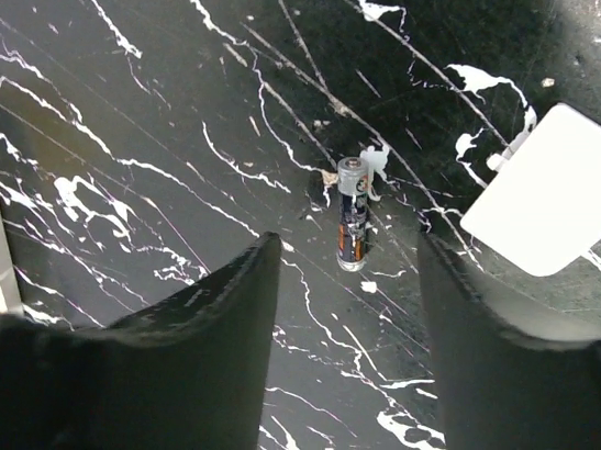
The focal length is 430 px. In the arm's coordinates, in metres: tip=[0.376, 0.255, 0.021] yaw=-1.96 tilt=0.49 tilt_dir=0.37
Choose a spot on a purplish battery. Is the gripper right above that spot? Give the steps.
Purplish battery: pixel (353, 169)
Spot straight below the gripper: (355, 239)
Gap right in the image ≈ -0.001 m
Gap up in the image ≈ 0.028 m
Image right, in the arm's axes = (cos(yaw), sin(yaw)) = (cos(-1.96), sin(-1.96)) = (-0.379, -0.925)
Image up, in the arm's axes = (-sin(yaw), cos(yaw)) = (0.925, -0.379)
Move = gap right × image right + gap up × image up = -0.001 × (-0.379, -0.925) + 0.028 × (0.925, -0.379) = (0.026, -0.010) m
Goal = tip + move = (0.376, 0.255) + (0.026, -0.010) = (0.402, 0.245) m
Length of the move = √(0.026² + (-0.010)²) = 0.028 m
Lined up (within 0.02 m)? 0.028 ≥ 0.02, so no
